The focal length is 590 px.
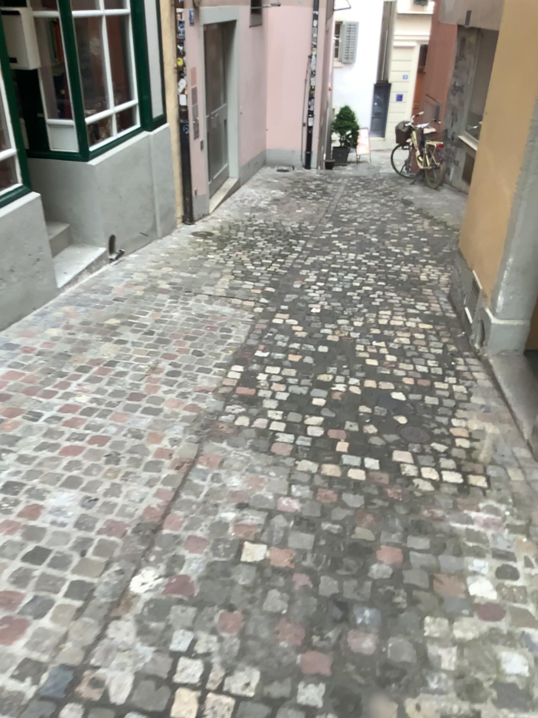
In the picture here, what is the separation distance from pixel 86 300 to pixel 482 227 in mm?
2811

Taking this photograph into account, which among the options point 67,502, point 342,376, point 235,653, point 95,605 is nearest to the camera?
point 235,653

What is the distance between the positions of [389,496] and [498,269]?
1.84 metres

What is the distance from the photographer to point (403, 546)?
2264mm

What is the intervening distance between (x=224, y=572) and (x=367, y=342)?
2.27m

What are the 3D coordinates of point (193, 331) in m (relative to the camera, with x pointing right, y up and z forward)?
(-0.51, 0.14, 4.03)

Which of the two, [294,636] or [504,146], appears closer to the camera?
[294,636]

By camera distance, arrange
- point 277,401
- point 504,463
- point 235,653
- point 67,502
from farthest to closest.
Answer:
point 277,401 → point 504,463 → point 67,502 → point 235,653

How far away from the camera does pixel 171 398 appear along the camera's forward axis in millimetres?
3182

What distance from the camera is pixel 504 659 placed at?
1.82m

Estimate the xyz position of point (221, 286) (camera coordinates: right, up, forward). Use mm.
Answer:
(-385, 538, 4906)

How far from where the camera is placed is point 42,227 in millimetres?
4184

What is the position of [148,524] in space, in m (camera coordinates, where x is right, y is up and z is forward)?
(-0.46, -0.67, 2.30)

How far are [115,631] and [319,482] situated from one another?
1.08 meters

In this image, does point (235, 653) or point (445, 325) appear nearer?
point (235, 653)

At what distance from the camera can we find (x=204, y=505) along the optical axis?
2424 mm

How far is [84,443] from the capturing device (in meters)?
2.74

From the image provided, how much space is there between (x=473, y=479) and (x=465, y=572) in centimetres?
63

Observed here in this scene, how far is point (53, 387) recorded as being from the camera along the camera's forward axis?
125 inches

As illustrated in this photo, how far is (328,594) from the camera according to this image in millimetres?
2020

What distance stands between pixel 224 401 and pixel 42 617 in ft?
5.01

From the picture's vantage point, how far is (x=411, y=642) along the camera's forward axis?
1867 mm
